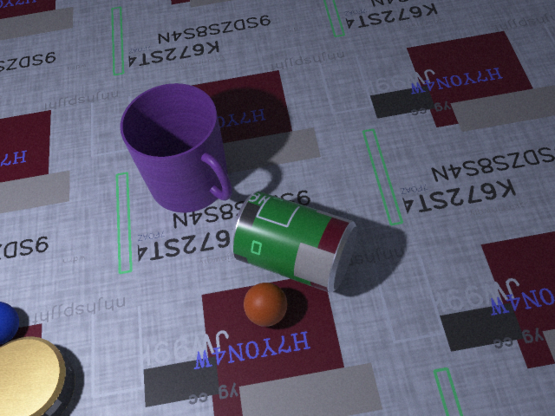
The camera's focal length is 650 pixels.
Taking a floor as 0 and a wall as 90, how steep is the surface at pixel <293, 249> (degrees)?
39

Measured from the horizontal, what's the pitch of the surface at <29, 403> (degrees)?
0

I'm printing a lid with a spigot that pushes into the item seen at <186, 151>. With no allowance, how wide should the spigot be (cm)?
9.4

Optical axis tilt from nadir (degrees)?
33

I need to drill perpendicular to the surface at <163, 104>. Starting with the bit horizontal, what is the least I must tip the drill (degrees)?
2

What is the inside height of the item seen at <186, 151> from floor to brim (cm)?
10.4

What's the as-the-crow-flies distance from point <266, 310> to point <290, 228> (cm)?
8.1

